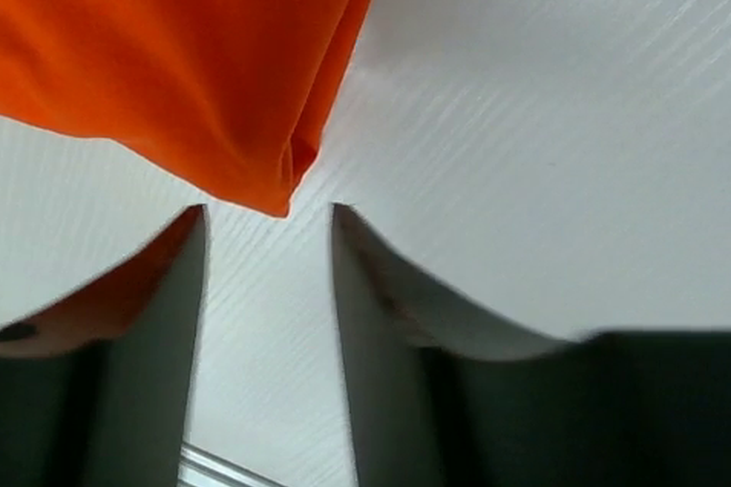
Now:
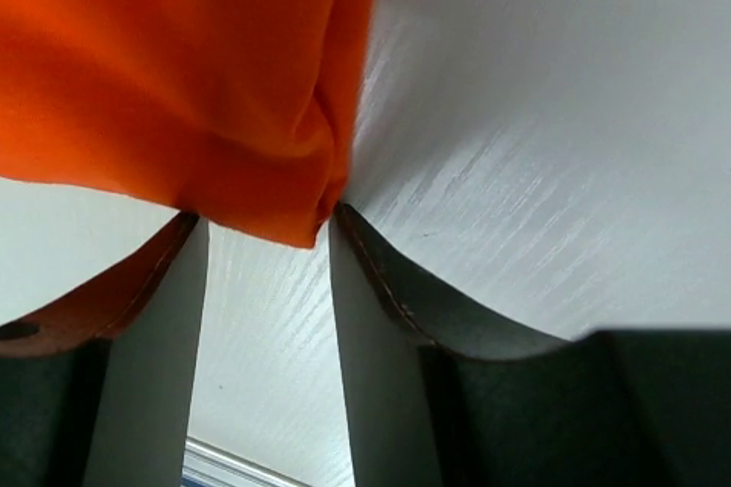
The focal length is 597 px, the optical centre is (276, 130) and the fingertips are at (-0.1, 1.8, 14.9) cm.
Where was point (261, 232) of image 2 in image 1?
[238, 199]
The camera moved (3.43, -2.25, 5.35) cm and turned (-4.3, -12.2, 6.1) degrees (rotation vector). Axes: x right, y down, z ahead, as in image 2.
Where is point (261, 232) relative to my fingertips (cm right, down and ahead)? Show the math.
In image 1: (238, 199)
Lens distortion: small
Corrected for the turn = (238, 199) rotated by (4.3, 12.2, -6.1) degrees = (371, 151)
Parallax in x = 371 - 261 = 110 px
Pixels from centre = 371 - 276 = 95 px
Depth = (focal length × move right - pixels from centre × move ahead) / parallax = (597 × 3.43 - 95 × 5.35) / 110 = (2047.71 - 508.25) / 110 = 1539.46 / 110 = 14.0 cm
Right of the camera = (x - centre x) × depth / focal length = (261 - 276) × 14.0 / 597 = -0.4 cm
Down from the camera = (y - centre y) × depth / focal length = (232 - 130) × 14.0 / 597 = 2.4 cm
Offset = (right, down, depth) - fingertips = (-0.4, 2.4, 14.0) - (-0.1, 1.8, 14.9) = (-0.3, 0.6, -0.9) cm
Is that point where the fingertips would close? yes
